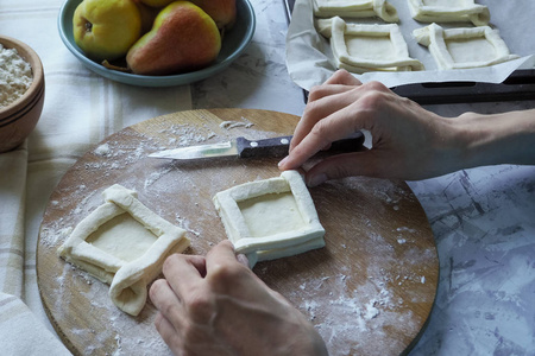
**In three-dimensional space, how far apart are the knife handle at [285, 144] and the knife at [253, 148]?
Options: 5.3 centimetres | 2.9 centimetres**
2.9 centimetres

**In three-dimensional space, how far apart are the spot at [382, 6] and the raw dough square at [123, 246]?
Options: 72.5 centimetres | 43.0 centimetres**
43.0 centimetres

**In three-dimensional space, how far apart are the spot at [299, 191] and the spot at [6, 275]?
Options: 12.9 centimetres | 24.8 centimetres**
24.8 centimetres

